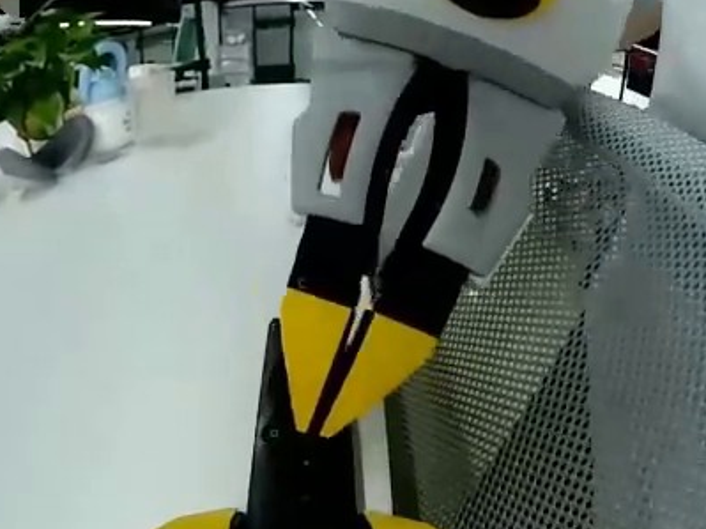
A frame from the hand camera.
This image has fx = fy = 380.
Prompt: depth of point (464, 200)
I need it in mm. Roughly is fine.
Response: approx. 103 millimeters

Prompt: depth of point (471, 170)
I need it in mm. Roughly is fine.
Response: approx. 103 millimeters

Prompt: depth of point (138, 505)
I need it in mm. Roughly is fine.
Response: approx. 102 millimeters

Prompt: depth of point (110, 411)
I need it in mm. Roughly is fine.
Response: approx. 136 millimeters

